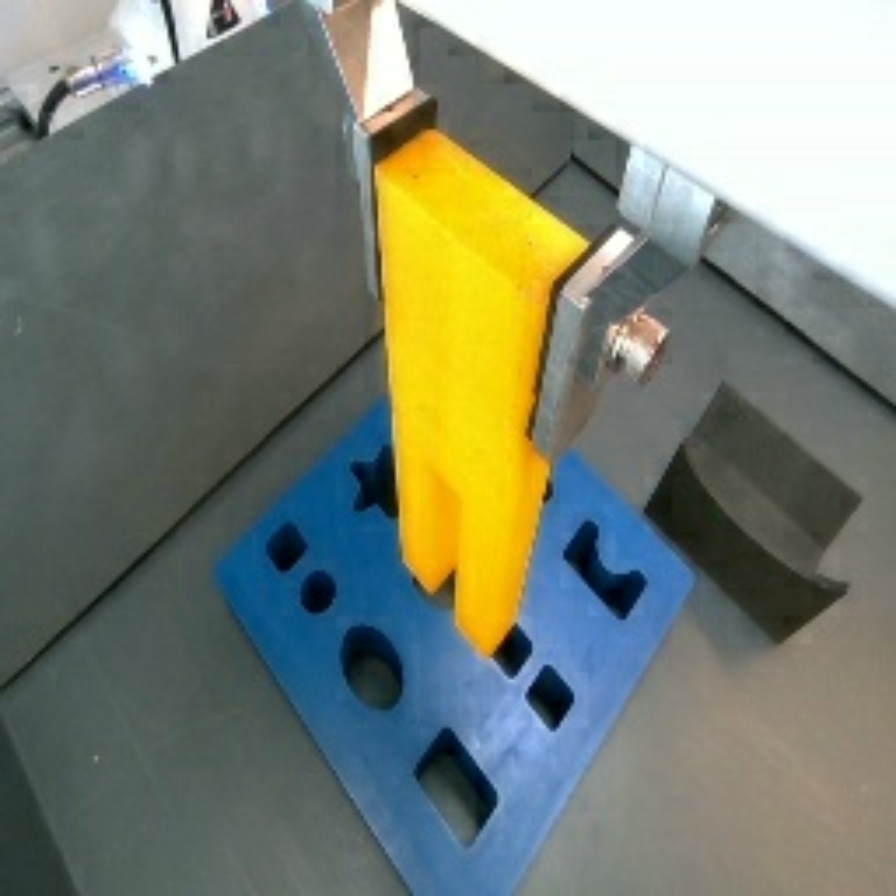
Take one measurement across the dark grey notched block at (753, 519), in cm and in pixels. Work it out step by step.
Real size ≈ 11.4 cm
Edge pixels: (703, 570), (814, 459)
Size in the image = √((814 - 703)² + (570 - 459)²) = 157 px
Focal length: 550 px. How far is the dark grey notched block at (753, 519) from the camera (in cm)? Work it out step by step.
Distance from the camera = focal length · real size / size in the image = 550 · 11.4 / 157 = 39.9 cm
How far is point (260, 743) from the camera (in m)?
0.35
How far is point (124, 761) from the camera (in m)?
0.35
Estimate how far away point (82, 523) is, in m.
0.37
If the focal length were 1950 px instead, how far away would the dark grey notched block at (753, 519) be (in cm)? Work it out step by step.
Distance from the camera = focal length · real size / size in the image = 1950 · 11.4 / 157 = 141.6 cm
